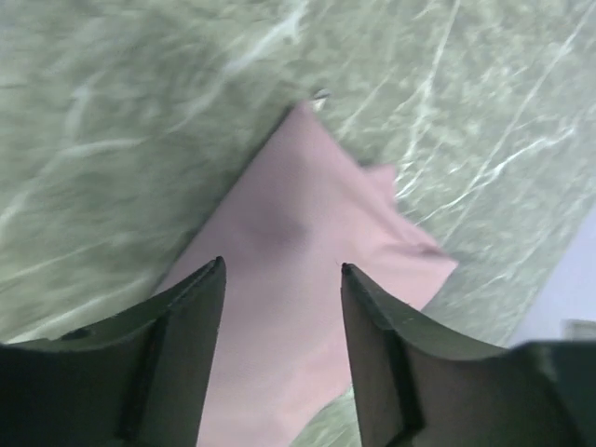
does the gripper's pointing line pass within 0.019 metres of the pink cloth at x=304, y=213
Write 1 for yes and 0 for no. 0
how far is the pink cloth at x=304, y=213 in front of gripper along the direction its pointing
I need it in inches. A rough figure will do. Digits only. 2
